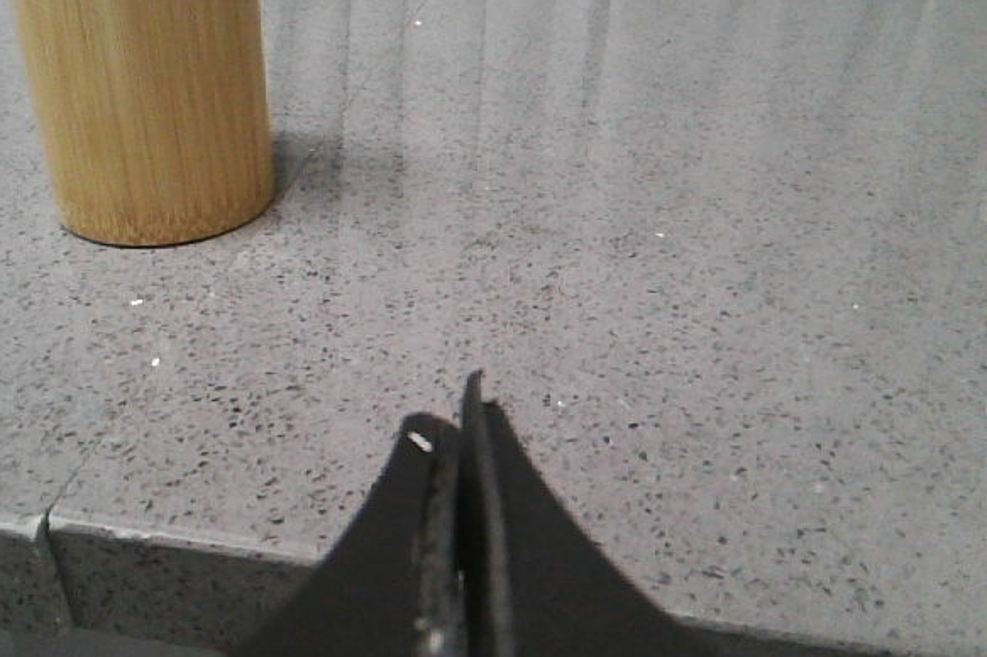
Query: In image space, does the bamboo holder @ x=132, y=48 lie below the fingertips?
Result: Nope.
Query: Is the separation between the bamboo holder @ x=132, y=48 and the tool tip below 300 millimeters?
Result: Yep.
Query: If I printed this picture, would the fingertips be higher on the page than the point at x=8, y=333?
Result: Nope.
